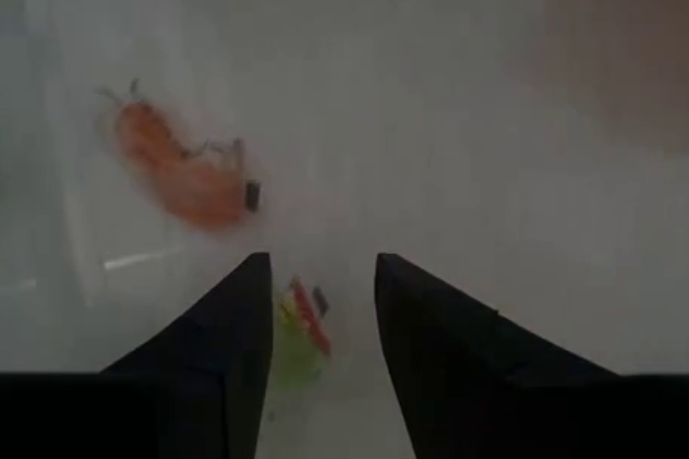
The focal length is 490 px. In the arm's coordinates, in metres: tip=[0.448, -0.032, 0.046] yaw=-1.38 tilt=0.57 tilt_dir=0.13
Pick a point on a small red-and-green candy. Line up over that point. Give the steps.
Small red-and-green candy: at (306, 326)
Spot straight below the gripper: (309, 277)
Offset right in the picture ≈ -0.001 m
Offset up in the picture ≈ -0.015 m
Picture right, in the arm's axes = (cos(yaw), sin(yaw)) = (cos(-1.38), sin(-1.38)) = (0.190, -0.982)
Picture up, in the arm's axes = (-sin(yaw), cos(yaw)) = (0.982, 0.190)
Move = offset right × picture right + offset up × picture up = -0.001 × (0.190, -0.982) + (-0.015) × (0.982, 0.190) = (-0.015, -0.002) m
New position = tip + move = (0.448, -0.032) + (-0.015, -0.002) = (0.433, -0.034) m
Distance to move = √((-0.015)² + (-0.002)²) = 0.015 m
Lined up before moving (within 0.02 m)? 0.015 < 0.02, so yes
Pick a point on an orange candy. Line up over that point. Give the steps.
Orange candy: at (180, 172)
Spot straight below the gripper: (309, 277)
Offset right in the picture ≈ -0.042 m
Offset up in the picture ≈ 0.035 m
Picture right, in the arm's axes = (cos(yaw), sin(yaw)) = (cos(-1.38), sin(-1.38)) = (0.190, -0.982)
Picture up, in the arm's axes = (-sin(yaw), cos(yaw)) = (0.982, 0.190)
Move = offset right × picture right + offset up × picture up = -0.042 × (0.190, -0.982) + 0.035 × (0.982, 0.190) = (0.026, 0.048) m
New position = tip + move = (0.448, -0.032) + (0.026, 0.048) = (0.474, 0.016) m
Distance to move = √(0.026² + 0.048²) = 0.055 m
Lined up before moving (within 0.02 m)? 0.055 ≥ 0.02, so no
